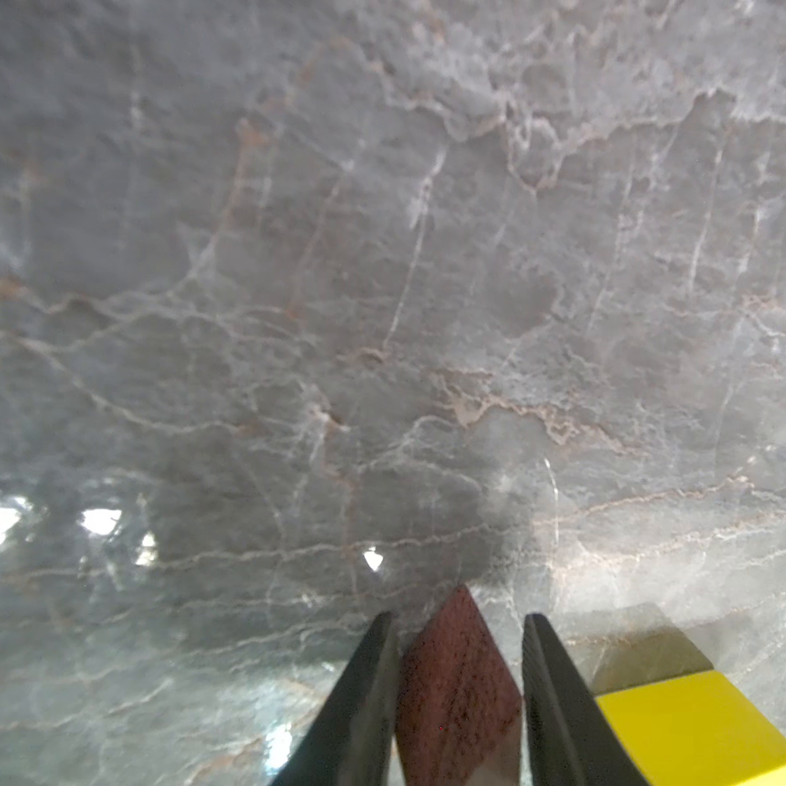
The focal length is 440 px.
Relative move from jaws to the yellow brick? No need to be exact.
Right 7 cm; down 4 cm; forward 0 cm
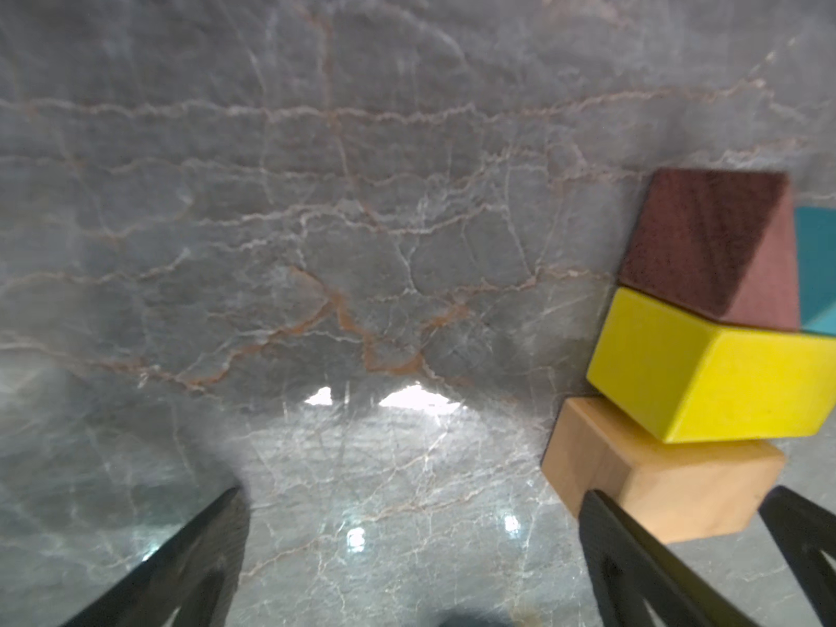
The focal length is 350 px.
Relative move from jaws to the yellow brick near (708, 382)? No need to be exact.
Right 7 cm; up 4 cm; forward 0 cm
